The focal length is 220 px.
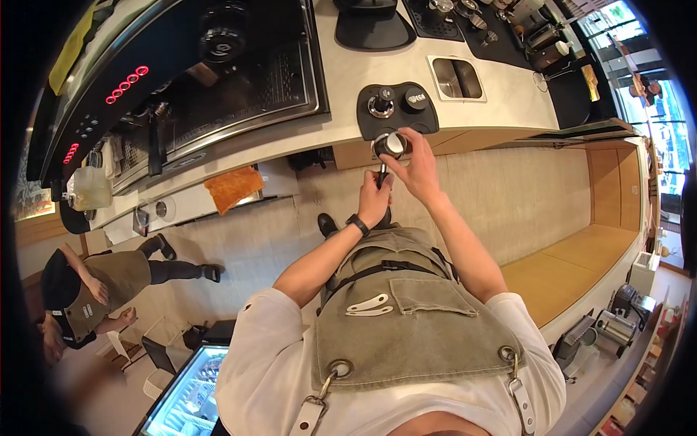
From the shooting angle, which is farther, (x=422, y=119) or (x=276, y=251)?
(x=276, y=251)

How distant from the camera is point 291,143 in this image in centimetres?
51.3

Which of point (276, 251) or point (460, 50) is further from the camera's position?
point (276, 251)

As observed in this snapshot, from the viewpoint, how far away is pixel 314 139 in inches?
20.30

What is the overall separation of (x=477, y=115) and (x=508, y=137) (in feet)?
4.026

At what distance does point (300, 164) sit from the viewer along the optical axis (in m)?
1.211

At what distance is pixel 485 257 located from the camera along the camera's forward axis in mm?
388

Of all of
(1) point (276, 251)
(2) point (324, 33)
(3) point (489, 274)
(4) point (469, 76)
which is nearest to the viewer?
(3) point (489, 274)

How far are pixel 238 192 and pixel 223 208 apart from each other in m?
0.068

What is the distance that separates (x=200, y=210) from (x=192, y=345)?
1.629m

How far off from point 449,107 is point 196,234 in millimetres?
1799

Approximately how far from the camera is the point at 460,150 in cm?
143.4

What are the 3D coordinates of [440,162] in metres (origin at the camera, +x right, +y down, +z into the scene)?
(0.580, -0.395, 1.447)

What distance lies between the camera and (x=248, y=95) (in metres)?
0.361

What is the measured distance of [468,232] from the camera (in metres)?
0.408

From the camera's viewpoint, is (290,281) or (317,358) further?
(290,281)

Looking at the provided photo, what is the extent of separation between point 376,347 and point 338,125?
479 mm

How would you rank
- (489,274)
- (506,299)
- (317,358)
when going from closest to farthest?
1. (317,358)
2. (506,299)
3. (489,274)

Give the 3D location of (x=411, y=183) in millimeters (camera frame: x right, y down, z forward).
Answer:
(107, -73, 434)

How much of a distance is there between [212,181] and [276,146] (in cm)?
24.5

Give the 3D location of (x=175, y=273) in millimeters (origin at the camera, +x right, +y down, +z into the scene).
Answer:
(-1260, 373, 1127)

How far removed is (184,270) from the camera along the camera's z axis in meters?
1.208

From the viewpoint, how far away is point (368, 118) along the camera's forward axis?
514 millimetres
